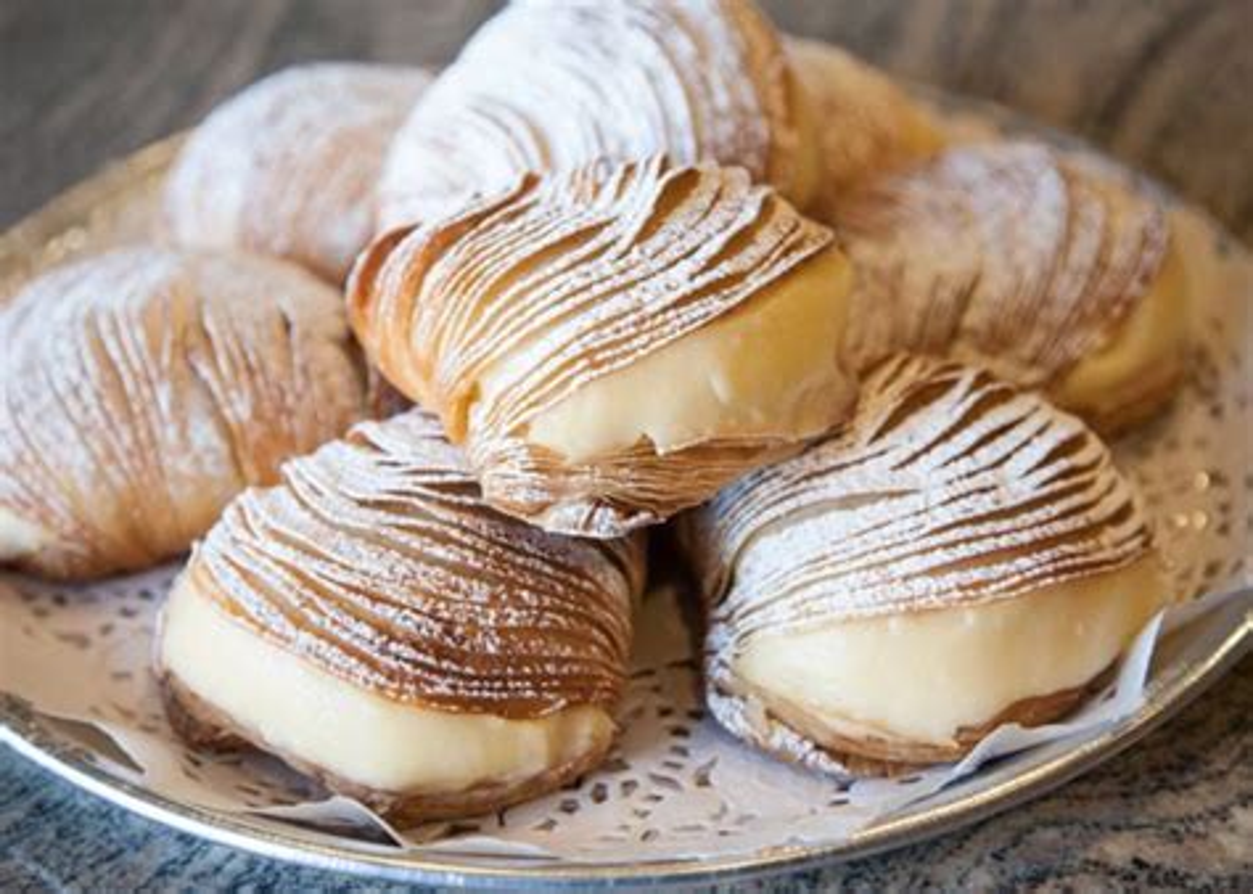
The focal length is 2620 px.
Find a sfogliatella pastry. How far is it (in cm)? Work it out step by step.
Location: (614, 339)
Edges: (360, 339), (841, 334)
Span in pixels = √((841 − 360)² + (339 − 334)²) = 481 px
Physical span ≈ 9.3 cm
Depth = focal length × physical span ÷ span in pixels = 2620 × 9.3 ÷ 481 = 50.7 cm
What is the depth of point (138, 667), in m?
0.545
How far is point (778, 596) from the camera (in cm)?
51.2
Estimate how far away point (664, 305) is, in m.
0.497
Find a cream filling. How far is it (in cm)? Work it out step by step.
Location: (355, 715)
Edges: (159, 657), (604, 741)
Span in pixels = √((604 − 159)² + (741 − 657)²) = 453 px
Physical span ≈ 8.5 cm
Depth = focal length × physical span ÷ span in pixels = 2620 × 8.5 ÷ 453 = 49.2 cm
